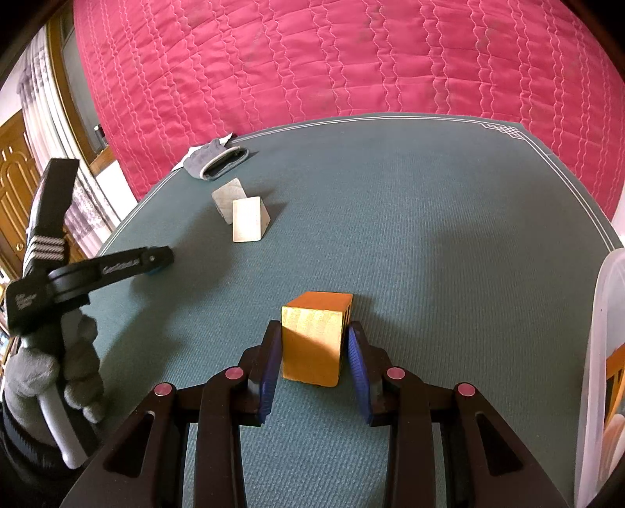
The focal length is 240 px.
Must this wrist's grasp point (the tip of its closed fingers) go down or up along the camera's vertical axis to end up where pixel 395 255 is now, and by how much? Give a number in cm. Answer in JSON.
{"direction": "up", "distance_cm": 4.3}

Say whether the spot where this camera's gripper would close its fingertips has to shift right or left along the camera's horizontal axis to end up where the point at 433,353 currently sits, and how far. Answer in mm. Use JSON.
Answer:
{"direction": "right", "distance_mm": 62}

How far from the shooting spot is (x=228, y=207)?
0.728ft

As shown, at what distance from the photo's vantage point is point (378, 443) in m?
0.087

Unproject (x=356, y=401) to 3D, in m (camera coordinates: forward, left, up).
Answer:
(0.104, -0.021, -0.068)

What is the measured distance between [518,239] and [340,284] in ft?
0.485

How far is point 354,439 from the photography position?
9.1 cm

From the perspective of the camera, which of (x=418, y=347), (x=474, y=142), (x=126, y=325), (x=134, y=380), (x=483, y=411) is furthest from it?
(x=474, y=142)

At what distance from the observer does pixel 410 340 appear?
0.388 feet

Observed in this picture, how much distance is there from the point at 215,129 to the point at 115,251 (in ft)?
1.236

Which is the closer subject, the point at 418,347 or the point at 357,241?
the point at 418,347

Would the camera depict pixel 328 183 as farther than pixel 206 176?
No

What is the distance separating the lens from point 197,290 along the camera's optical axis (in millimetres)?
183

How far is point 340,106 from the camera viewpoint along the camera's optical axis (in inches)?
15.94

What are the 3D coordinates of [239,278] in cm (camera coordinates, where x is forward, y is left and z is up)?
(18.0, 5.7, -1.0)

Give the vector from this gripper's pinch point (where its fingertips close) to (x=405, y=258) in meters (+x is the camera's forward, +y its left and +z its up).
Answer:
(0.026, -0.061, 0.040)

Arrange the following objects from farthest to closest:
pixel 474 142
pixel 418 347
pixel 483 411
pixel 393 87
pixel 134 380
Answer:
pixel 393 87
pixel 474 142
pixel 134 380
pixel 418 347
pixel 483 411

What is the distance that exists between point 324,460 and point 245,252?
0.165 meters

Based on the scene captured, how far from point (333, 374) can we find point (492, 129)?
1.433 feet

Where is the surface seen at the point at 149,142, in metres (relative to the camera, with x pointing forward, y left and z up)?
(0.539, 0.501, 0.374)

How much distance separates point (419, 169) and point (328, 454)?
258 millimetres

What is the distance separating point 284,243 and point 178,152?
1.933 ft

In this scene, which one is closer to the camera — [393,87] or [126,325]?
[126,325]

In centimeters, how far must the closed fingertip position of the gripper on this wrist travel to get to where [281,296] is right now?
4.1

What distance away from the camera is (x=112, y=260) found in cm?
11.5

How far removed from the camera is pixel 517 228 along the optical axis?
14.4 cm

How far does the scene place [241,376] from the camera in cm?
7.3
